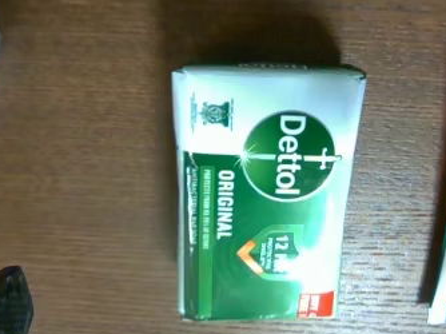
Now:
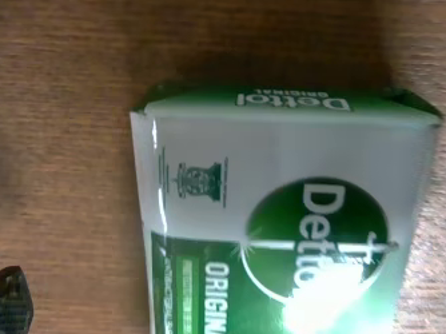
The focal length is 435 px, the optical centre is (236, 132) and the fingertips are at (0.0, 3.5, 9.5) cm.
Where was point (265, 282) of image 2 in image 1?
[258, 184]
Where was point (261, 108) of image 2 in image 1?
[253, 68]
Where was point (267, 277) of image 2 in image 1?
[259, 180]
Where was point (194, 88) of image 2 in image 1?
[210, 60]
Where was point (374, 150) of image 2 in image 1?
[323, 93]
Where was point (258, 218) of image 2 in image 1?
[252, 138]
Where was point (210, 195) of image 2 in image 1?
[222, 123]
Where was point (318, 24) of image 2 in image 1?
[289, 23]
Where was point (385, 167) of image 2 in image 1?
[330, 104]
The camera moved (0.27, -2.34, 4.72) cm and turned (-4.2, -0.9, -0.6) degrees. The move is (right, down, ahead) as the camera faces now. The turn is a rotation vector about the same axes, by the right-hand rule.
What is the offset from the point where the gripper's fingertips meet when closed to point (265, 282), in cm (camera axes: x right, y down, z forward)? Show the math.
In image 1: (258, 184)
Lens distortion: small
With the camera's turn undone = (258, 184) rotated by (4.2, 0.9, 0.6) degrees = (264, 152)
Parallax in y = 152 - 282 = -130 px
Pixels from centre = 152 - 132 = 20 px
Depth = (focal length * move down - pixels from centre * move ahead) / parallax = (435 * (-2.34) - 20 * 4.72) / (-130) = (-1017.9 - 94.4) / (-130) = -1112.3 / (-130) = 8.6 cm
Right of the camera = (x - centre x) * depth / focal length = (265 - 236) * 8.6 / 435 = 0.6 cm
Down from the camera = (y - centre y) * depth / focal length = (282 - 132) * 8.6 / 435 = 3.0 cm
Offset = (right, down, depth) - fingertips = (0.6, 3.0, 8.6) - (0.0, 3.5, 9.5) = (0.6, -0.5, -0.9) cm
Would the fingertips close on that exact spot? yes
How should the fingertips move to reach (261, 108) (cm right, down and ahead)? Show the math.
In image 1: (253, 68)
Lens distortion: small
With the camera's turn undone = (253, 68) rotated by (4.2, 0.9, 0.6) degrees = (261, 35)
Parallax in y = 35 - 108 = -73 px
Pixels from centre = 35 - 132 = -97 px
Depth = (focal length * move down - pixels from centre * move ahead) / parallax = (435 * (-2.34) - (-97) * 4.72) / (-73) = (-1017.9 - (-457.84)) / (-73) = -560.06 / (-73) = 7.7 cm
Right of the camera = (x - centre x) * depth / focal length = (261 - 236) * 7.7 / 435 = 0.4 cm
Down from the camera = (y - centre y) * depth / focal length = (108 - 132) * 7.7 / 435 = -0.4 cm
Offset = (right, down, depth) - fingertips = (0.4, -0.4, 7.7) - (0.0, 3.5, 9.5) = (0.4, -3.9, -1.8) cm
Would the fingertips close on that exact spot? no
